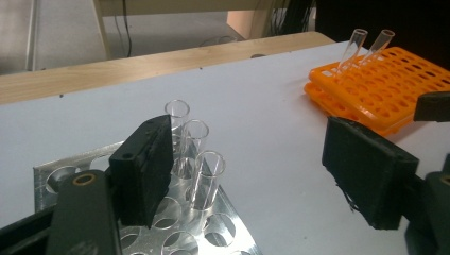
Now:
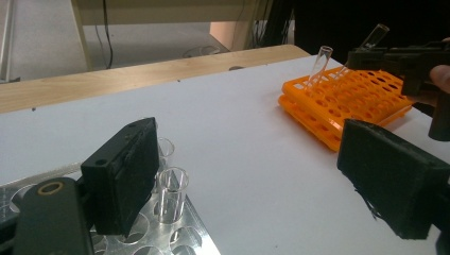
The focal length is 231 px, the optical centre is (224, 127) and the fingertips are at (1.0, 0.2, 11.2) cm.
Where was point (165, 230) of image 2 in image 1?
[196, 216]
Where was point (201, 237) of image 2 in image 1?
[234, 224]
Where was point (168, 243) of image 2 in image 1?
[200, 230]
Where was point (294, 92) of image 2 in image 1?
[322, 80]
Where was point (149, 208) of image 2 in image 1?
[180, 193]
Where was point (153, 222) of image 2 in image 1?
[185, 208]
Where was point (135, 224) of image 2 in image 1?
[164, 210]
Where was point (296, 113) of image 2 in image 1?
[323, 101]
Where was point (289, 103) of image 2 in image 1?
[315, 91]
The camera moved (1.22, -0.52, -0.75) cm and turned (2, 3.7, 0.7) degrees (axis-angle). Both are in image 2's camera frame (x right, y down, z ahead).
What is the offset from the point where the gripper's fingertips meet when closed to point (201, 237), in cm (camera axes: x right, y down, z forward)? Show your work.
In image 1: (234, 224)
Lens distortion: small
With the camera's turn undone = (234, 224) rotated by (-2, -3.7, -0.7) degrees = (220, 234)
Shift in x = 220 - 201 = 19 px
Pixels from centre = 220 - 224 = -4 px
Depth = (focal length * move right - pixels from centre * move ahead) / shift = (231 * 1.22 - (-4) * (-0.75)) / 19 = (281.82 - 3) / 19 = 278.82 / 19 = 14.7 cm
Right of the camera = (x - centre x) * depth / focal length = (201 - 224) * 14.7 / 231 = -1.5 cm
Down from the camera = (y - centre y) * depth / focal length = (237 - 127) * 14.7 / 231 = 7.0 cm
From the fingertips = (right, down, depth) - fingertips = (-1.5, 7.0, 14.7) - (1.0, 0.2, 11.2) = (-2.5, 6.8, 3.5) cm
Between the fingers? no
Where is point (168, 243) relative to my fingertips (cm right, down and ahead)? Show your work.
In image 1: (200, 230)
Lens distortion: small
With the camera's turn undone = (200, 230) rotated by (-2, -3.7, -0.7) degrees = (186, 241)
Shift in x = 186 - 168 = 18 px
Pixels from centre = 186 - 224 = -38 px
Depth = (focal length * move right - pixels from centre * move ahead) / shift = (231 * 1.22 - (-38) * (-0.75)) / 18 = (281.82 - 28.5) / 18 = 253.32 / 18 = 14.1 cm
Right of the camera = (x - centre x) * depth / focal length = (168 - 224) * 14.1 / 231 = -3.4 cm
Down from the camera = (y - centre y) * depth / focal length = (243 - 127) * 14.1 / 231 = 7.1 cm
From the fingertips = (right, down, depth) - fingertips = (-3.4, 7.1, 14.1) - (1.0, 0.2, 11.2) = (-4.4, 6.9, 2.9) cm
Between the fingers? no
